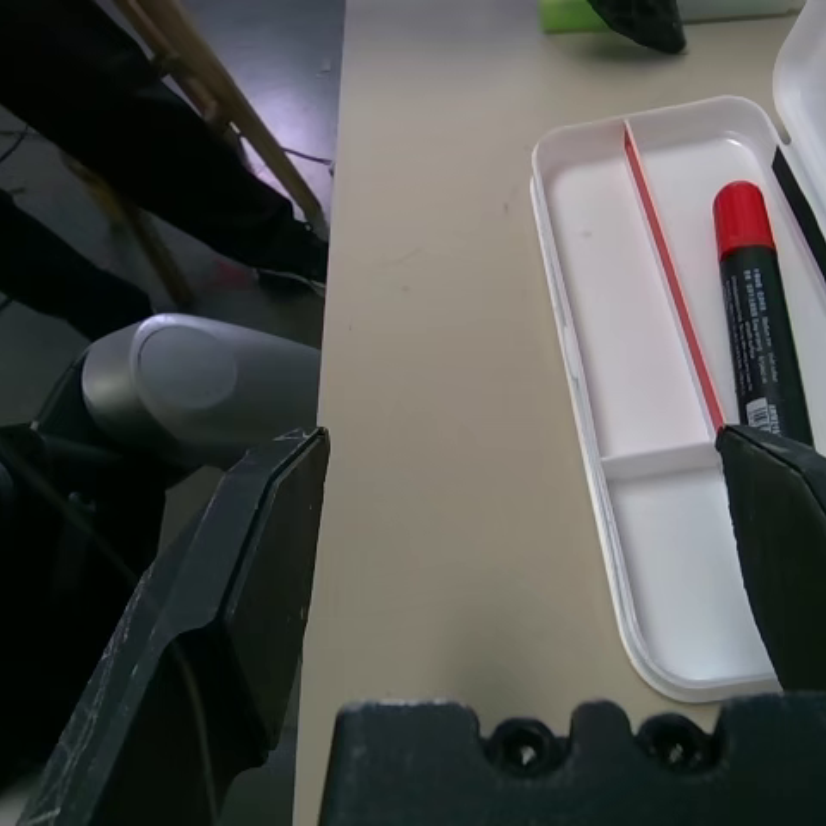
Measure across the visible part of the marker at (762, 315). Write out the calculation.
Actual size ≈ 1.7 cm
Edges: (729, 321), (786, 311)
Apparent size = √((786 − 729)² + (321 − 311)²) = 58 px
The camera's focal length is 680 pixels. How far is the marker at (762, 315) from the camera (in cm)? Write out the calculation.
Depth = focal length × actual size / apparent size = 680 × 1.7 / 58 = 19.9 cm
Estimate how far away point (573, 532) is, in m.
0.195
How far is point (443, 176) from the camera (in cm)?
27.1
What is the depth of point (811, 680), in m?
0.090
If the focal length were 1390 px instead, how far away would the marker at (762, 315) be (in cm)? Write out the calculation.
Depth = focal length × actual size / apparent size = 1390 × 1.7 / 58 = 40.7 cm
